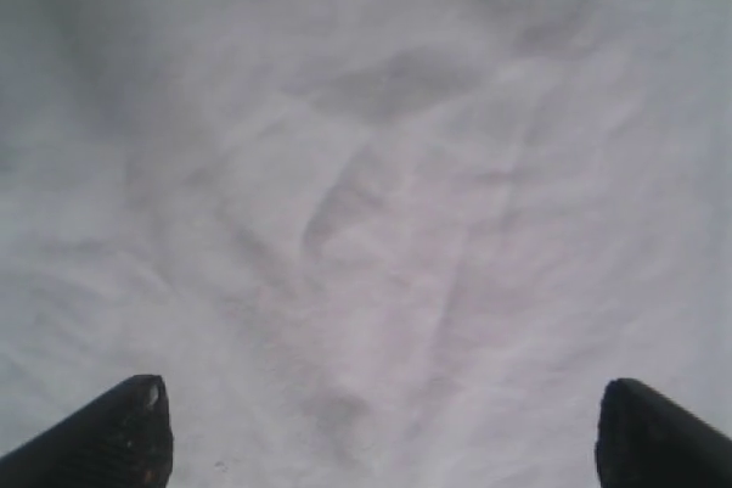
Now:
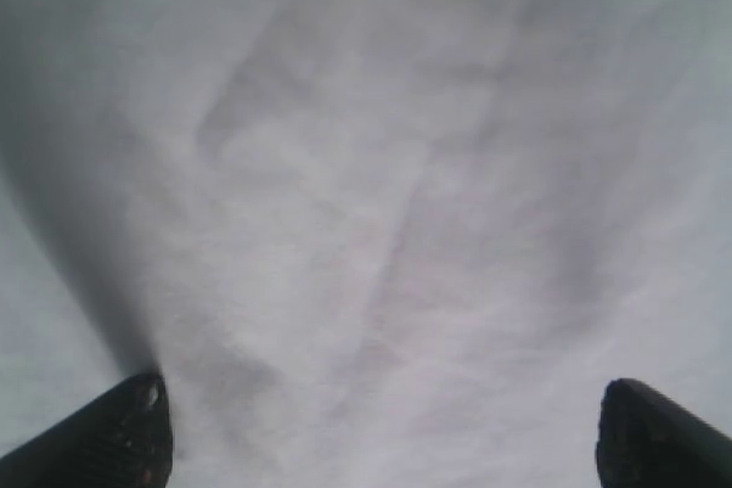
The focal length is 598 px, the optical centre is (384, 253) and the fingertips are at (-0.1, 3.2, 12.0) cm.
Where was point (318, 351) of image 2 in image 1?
[396, 385]
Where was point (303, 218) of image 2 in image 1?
[381, 289]
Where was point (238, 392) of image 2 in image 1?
[341, 420]
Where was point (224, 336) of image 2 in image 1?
[329, 380]
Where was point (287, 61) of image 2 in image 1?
[365, 180]
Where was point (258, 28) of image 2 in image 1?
[343, 160]
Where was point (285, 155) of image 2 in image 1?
[366, 246]
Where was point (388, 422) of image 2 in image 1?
[453, 435]
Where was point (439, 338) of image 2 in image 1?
[487, 369]
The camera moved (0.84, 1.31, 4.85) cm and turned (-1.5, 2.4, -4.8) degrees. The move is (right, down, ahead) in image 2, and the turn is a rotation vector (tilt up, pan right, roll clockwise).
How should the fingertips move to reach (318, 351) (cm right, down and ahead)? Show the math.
Match in image 1: (396, 385)
Lens distortion: small
With the camera's turn undone = (396, 385) rotated by (1.5, -2.4, 4.8) degrees = (361, 368)
Disparity in x = 361 - 318 = 43 px
Pixels from centre = 361 - 384 = -23 px
Depth = (focal length * move right - pixels from centre * move ahead) / disparity = (598 * 0.84 - (-23) * 4.85) / 43 = (502.32 - (-111.55)) / 43 = 613.87 / 43 = 14.3 cm
Right of the camera = (x - centre x) * depth / focal length = (318 - 384) * 14.3 / 598 = -1.6 cm
Down from the camera = (y - centre y) * depth / focal length = (351 - 253) * 14.3 / 598 = 2.3 cm
From the fingertips = (right, down, depth) - fingertips = (-1.6, 2.3, 14.3) - (-0.1, 3.2, 12.0) = (-1.5, -0.9, 2.3) cm
Between the fingers? no
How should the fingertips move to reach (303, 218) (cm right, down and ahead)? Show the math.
Match in image 1: (381, 289)
Lens distortion: small
With the camera's turn undone = (381, 289) rotated by (1.5, -2.4, 4.8) degrees = (354, 272)
Disparity in y = 272 - 218 = 54 px
Pixels from centre = 272 - 253 = 19 px
Depth = (focal length * move down - pixels from centre * move ahead) / disparity = (598 * 1.31 - 19 * 4.85) / 54 = (783.38 - 92.15) / 54 = 691.23 / 54 = 12.8 cm
Right of the camera = (x - centre x) * depth / focal length = (303 - 384) * 12.8 / 598 = -1.7 cm
Down from the camera = (y - centre y) * depth / focal length = (218 - 253) * 12.8 / 598 = -0.7 cm
From the fingertips = (right, down, depth) - fingertips = (-1.7, -0.7, 12.8) - (-0.1, 3.2, 12.0) = (-1.6, -3.9, 0.8) cm
Between the fingers? no
